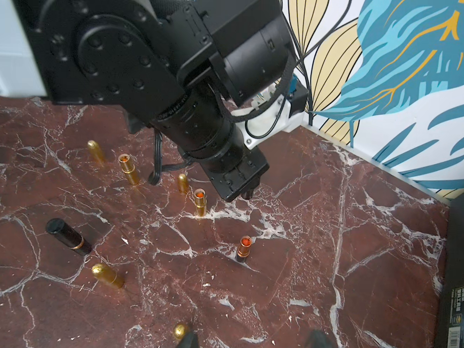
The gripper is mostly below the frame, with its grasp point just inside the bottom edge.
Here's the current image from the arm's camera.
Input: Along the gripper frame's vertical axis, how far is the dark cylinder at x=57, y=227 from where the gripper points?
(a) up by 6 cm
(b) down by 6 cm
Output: (b) down by 6 cm
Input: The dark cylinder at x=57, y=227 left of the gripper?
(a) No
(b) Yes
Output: (b) Yes
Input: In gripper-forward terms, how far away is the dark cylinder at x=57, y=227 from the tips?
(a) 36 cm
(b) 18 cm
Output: (b) 18 cm
